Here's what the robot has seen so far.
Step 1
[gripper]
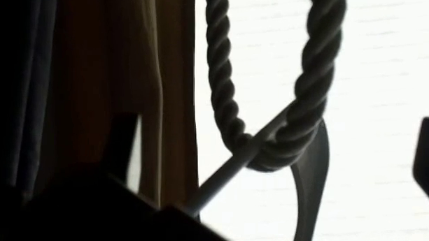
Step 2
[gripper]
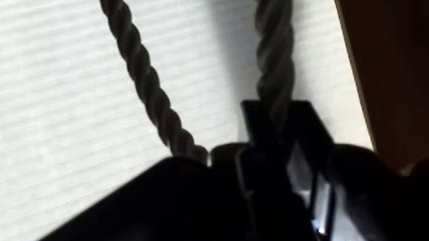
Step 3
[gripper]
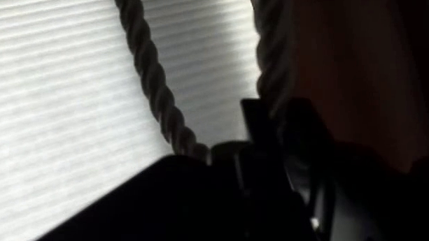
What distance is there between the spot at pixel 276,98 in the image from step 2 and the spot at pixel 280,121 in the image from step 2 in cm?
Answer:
0.9 centimetres
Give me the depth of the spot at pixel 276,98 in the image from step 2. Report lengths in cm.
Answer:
14.8 centimetres
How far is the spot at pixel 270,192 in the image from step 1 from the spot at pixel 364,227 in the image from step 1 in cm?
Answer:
15.5 centimetres
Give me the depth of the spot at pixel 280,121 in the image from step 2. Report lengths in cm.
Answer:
15.4 centimetres
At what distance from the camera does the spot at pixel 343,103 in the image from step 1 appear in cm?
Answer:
84.3 centimetres
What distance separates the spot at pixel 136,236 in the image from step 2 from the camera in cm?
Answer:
10.1 centimetres
